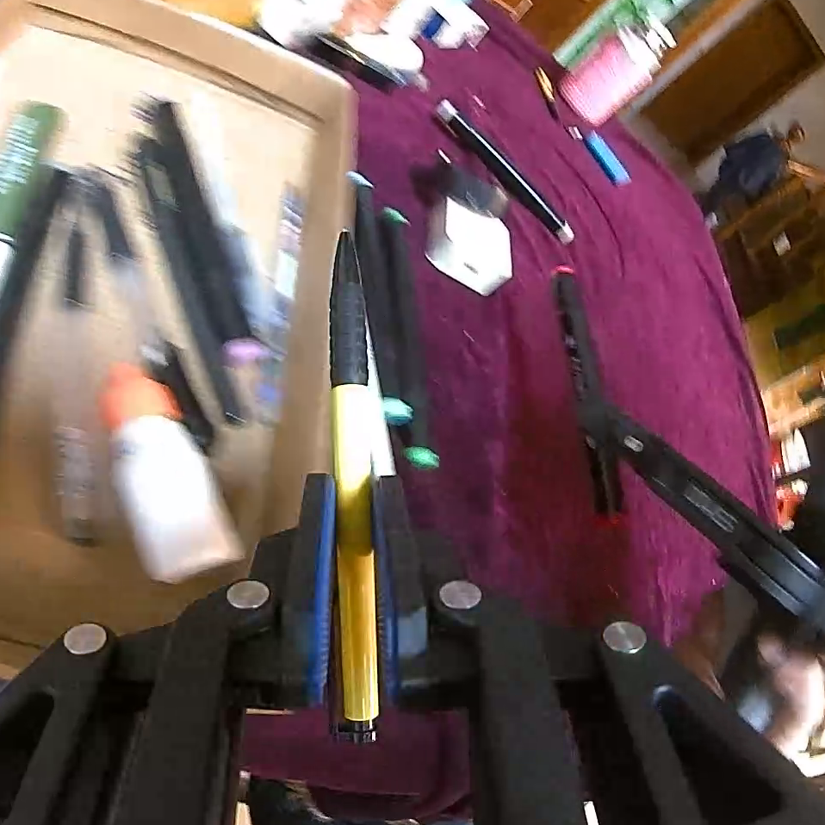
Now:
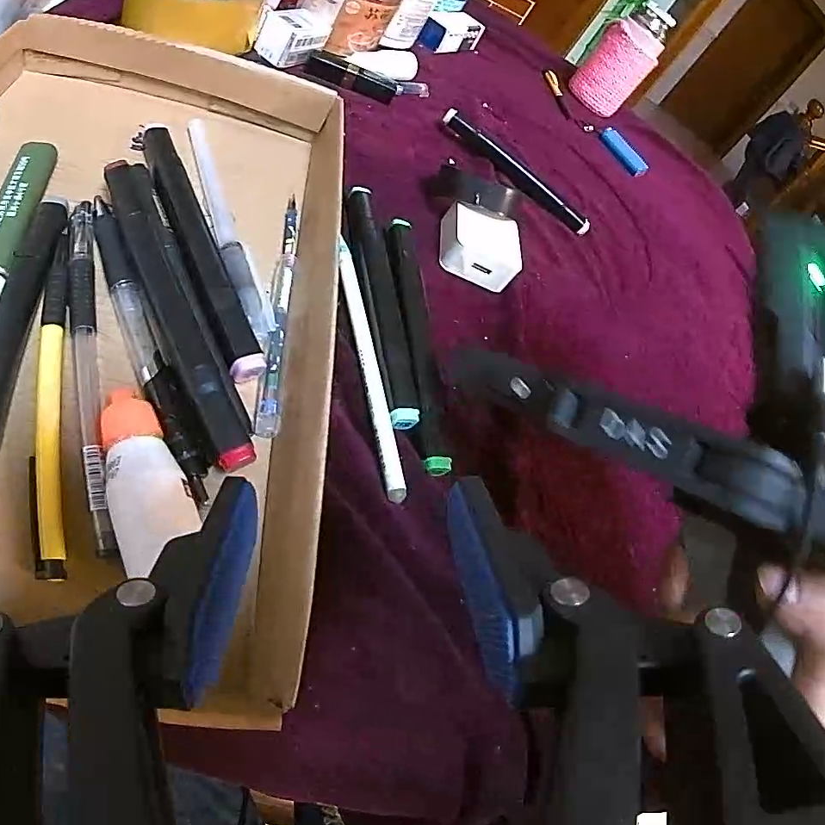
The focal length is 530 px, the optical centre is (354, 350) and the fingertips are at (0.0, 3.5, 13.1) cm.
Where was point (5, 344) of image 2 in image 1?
[5, 316]
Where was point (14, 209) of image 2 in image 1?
[14, 172]
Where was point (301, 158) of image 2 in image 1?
[305, 143]
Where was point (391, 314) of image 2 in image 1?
[383, 306]
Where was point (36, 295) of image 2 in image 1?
[32, 265]
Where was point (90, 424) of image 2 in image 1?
[88, 402]
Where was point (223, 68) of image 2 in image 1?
[235, 44]
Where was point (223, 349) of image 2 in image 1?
[221, 333]
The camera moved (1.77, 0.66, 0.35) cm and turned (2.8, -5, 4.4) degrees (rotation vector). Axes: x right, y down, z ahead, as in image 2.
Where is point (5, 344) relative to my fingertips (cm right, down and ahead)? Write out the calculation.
Match in image 1: (5, 316)
Lens distortion: significant, but it mostly cancels in the depth
With the camera's turn undone = (5, 316) rotated by (-2.8, 5, -4.4) degrees = (68, 367)
Disparity in x = 68 - 5 = 63 px
Pixels from centre = 68 - 354 = -286 px
Depth = (focal length * move right - pixels from centre * move ahead) / disparity = (530 * 1.77 - (-286) * 0.35) / 63 = (938.1 - (-100.1)) / 63 = 1038.2 / 63 = 16.5 cm
Right of the camera ≈ -12.9 cm
Down from the camera ≈ -0.2 cm
From the fingertips = (right, down, depth) - fingertips = (-12.9, -0.2, 16.5) - (0.0, 3.5, 13.1) = (-12.9, -3.7, 3.4) cm
Would closing now pinch that exact spot? no
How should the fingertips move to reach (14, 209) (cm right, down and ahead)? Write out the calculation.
Match in image 1: (14, 172)
Lens distortion: significant, but it mostly cancels in the depth
With the camera's turn undone = (14, 172) rotated by (-2.8, 5, -4.4) degrees = (69, 232)
Disparity in x = 69 - 14 = 55 px
Pixels from centre = 69 - 354 = -285 px
Depth = (focal length * move right - pixels from centre * move ahead) / disparity = (530 * 1.77 - (-285) * 0.35) / 55 = (938.1 - (-99.75)) / 55 = 1037.85 / 55 = 18.9 cm
Right of the camera ≈ -14.7 cm
Down from the camera ≈ -6.1 cm
From the fingertips = (right, down, depth) - fingertips = (-14.7, -6.1, 18.9) - (0.0, 3.5, 13.1) = (-14.7, -9.6, 5.8) cm
Would closing now pinch that exact spot? no
